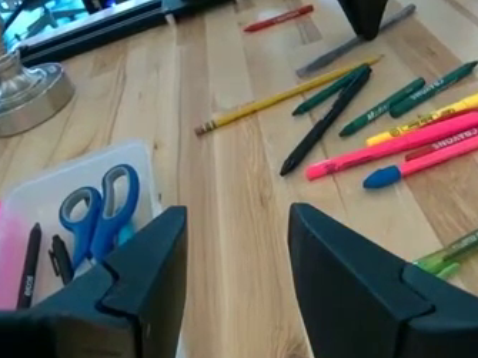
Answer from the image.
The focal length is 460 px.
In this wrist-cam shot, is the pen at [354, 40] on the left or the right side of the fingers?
right

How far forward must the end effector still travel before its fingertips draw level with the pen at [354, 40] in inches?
15.1

